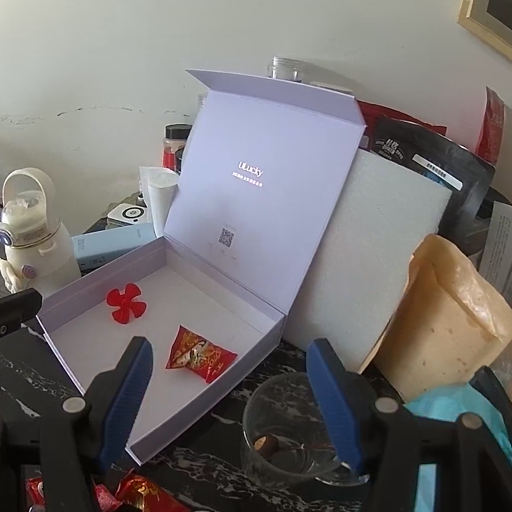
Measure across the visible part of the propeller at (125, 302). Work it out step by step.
Actual size ≈ 4.4 cm
Endpoints: (120, 289), (133, 319)
Size in the image = √((133 - 120)² + (319 - 289)²) = 33 px
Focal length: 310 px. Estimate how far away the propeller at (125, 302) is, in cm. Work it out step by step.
Depth = focal length × actual size / size in the image = 310 × 4.4 / 33 = 41.3 cm
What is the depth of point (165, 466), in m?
0.260
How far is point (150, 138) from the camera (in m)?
0.599
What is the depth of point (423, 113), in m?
0.394
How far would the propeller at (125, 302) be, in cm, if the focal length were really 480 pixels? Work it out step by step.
Depth = focal length × actual size / size in the image = 480 × 4.4 / 33 = 64.0 cm
